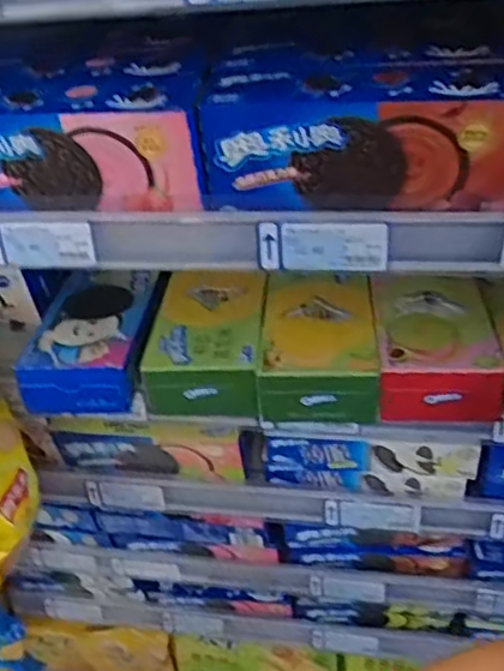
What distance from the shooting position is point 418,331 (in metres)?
0.604

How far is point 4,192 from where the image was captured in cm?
54.2

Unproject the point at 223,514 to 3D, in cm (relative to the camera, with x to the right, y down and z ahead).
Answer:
(-3.3, 20.6, 83.6)

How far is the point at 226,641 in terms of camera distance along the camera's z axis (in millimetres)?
1109

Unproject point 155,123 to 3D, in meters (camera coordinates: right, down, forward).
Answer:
(-0.066, -0.146, 0.480)

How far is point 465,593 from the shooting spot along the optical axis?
0.884 meters

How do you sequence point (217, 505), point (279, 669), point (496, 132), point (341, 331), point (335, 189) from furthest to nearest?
point (279, 669)
point (217, 505)
point (341, 331)
point (335, 189)
point (496, 132)

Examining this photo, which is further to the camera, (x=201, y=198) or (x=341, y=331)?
(x=341, y=331)

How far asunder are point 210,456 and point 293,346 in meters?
0.220

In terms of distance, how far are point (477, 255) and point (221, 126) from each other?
20.0cm

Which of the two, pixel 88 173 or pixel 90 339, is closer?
pixel 88 173

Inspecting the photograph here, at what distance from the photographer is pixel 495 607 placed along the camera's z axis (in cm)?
88.4

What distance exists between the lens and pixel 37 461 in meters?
0.831

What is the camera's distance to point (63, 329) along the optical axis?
0.646 meters

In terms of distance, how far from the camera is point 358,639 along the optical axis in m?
1.033

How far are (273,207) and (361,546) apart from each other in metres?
0.519

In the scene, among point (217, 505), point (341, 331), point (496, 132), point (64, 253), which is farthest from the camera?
point (217, 505)

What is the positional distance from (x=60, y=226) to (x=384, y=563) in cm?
58.9

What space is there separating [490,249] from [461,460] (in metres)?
0.288

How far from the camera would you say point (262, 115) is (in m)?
0.471

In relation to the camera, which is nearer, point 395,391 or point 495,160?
point 495,160

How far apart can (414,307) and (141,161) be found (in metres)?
0.282

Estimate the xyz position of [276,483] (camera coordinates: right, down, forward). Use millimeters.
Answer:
(27, 161, 792)
